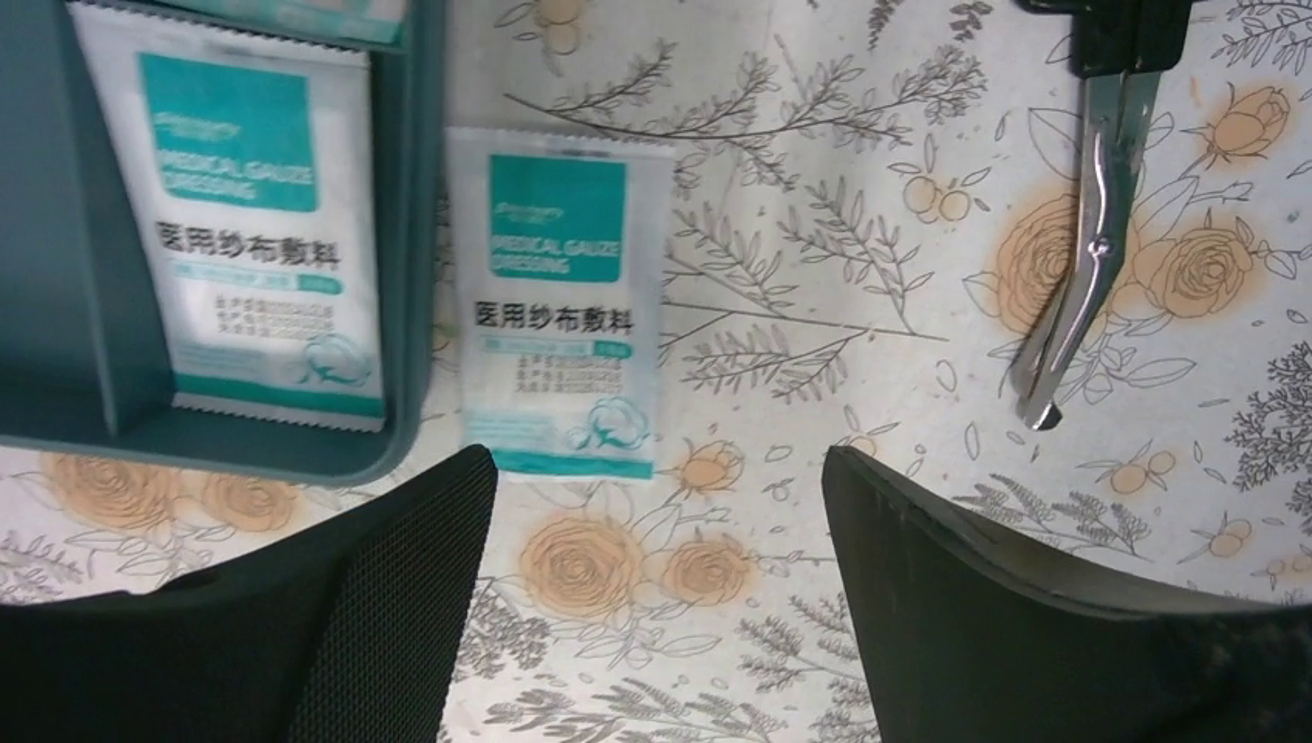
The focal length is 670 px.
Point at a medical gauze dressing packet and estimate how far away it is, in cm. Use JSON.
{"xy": [557, 197], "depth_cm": 17.6}
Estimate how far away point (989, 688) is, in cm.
7.6
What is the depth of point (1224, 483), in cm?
21.5
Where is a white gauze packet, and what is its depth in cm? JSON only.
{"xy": [234, 109], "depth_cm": 15.3}
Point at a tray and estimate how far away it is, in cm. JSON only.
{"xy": [124, 421], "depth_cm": 17.4}
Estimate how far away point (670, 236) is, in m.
0.183
